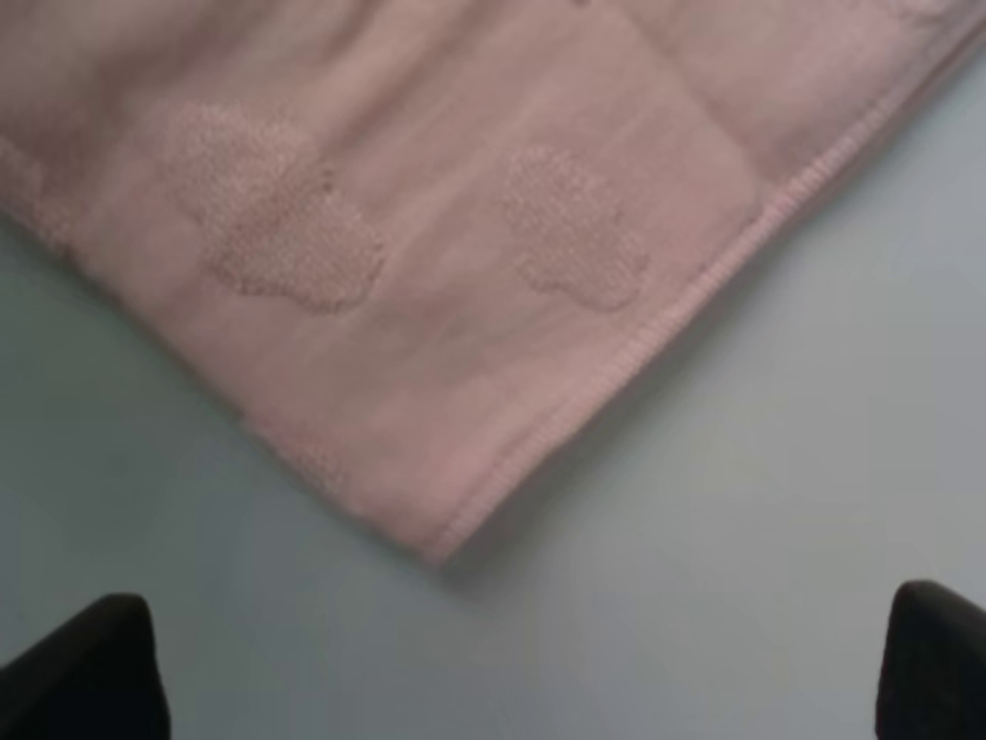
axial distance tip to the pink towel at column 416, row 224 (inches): 3.5
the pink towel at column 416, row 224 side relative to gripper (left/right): left
